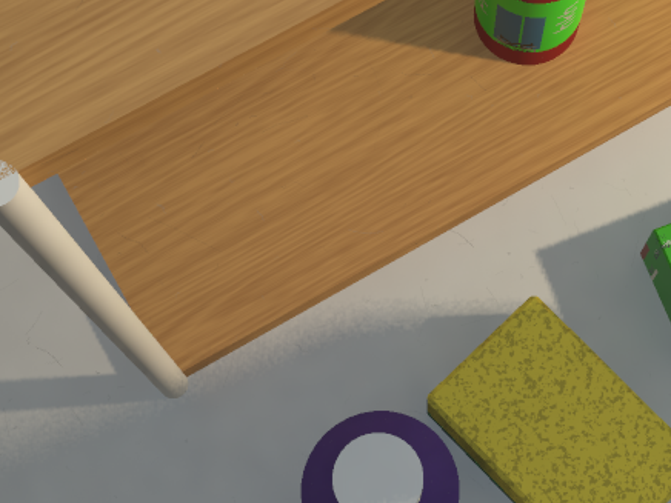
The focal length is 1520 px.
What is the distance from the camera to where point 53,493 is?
0.628 meters

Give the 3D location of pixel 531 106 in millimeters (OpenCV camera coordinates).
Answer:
(84, -62, 646)

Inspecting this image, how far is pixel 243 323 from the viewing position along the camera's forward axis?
629mm

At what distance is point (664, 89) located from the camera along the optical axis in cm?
64.5

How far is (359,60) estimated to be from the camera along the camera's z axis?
0.656 metres

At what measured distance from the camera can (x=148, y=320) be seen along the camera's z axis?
0.631 metres

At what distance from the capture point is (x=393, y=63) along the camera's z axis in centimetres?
65.4

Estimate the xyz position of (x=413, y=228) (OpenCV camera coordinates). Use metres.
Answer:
(0.032, -0.010, 0.635)

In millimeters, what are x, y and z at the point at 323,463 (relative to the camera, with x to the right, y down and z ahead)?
(-4, 73, 532)

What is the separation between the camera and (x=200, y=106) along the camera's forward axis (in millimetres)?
654

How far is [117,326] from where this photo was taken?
502mm

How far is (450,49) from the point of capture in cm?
65.5
